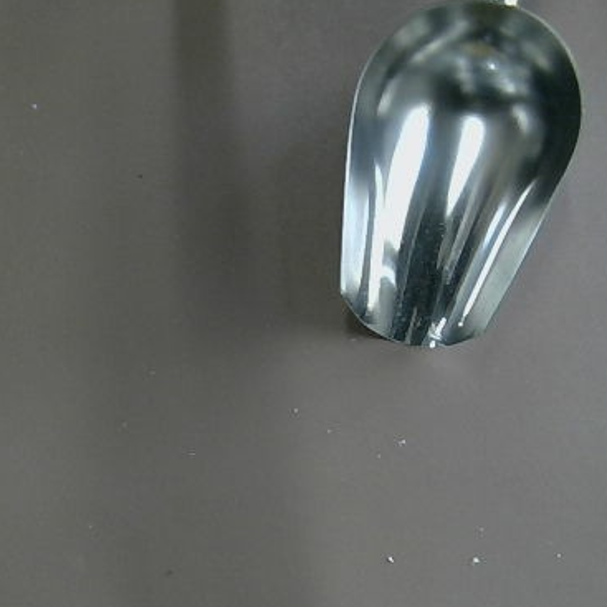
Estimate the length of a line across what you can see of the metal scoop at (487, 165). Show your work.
Actual span ≈ 9.1 cm
Edge pixels: (350, 154), (562, 172)
Span in the image = √((562 - 350)² + (172 - 154)²) = 213 px
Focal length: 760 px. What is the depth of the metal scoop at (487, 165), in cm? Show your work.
Distance = focal length × actual span / span in the image = 760 × 9.1 / 213 = 32.5 cm
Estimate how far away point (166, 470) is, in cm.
36.9
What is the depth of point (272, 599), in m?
0.363
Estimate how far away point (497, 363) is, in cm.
35.8
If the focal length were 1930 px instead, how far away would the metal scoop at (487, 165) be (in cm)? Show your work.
Distance = focal length × actual span / span in the image = 1930 × 9.1 / 213 = 82.5 cm
